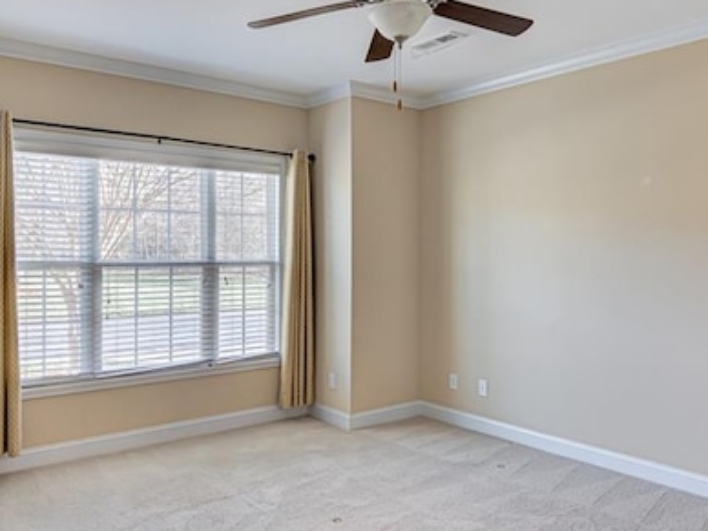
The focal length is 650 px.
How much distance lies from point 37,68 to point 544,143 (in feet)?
11.1

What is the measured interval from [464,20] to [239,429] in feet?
11.3

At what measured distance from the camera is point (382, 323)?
207 inches

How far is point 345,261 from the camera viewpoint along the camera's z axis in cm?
507

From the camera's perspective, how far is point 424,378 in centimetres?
547

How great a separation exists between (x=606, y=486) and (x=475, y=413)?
1285 millimetres

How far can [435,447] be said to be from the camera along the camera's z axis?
15.1 feet

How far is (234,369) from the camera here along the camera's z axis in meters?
5.03

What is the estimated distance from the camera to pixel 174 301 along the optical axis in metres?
4.73

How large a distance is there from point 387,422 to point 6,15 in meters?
3.82

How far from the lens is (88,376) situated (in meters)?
4.34

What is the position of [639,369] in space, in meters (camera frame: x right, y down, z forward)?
(1.74, 0.63, 4.04)

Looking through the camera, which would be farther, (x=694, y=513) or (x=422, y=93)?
(x=422, y=93)

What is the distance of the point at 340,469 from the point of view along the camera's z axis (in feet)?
13.6

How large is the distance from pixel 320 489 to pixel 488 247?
2195 mm

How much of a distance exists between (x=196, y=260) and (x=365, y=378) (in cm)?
160

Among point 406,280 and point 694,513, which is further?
point 406,280

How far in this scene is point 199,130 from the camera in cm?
478

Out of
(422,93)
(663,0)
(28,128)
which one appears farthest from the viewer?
(422,93)

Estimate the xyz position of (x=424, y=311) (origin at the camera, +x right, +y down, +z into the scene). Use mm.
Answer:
(583, 378, 5470)

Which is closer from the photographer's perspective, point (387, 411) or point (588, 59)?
point (588, 59)

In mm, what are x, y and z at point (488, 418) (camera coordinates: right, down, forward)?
(1000, 1143, 4945)

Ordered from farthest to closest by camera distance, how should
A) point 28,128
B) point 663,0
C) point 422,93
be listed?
point 422,93
point 28,128
point 663,0
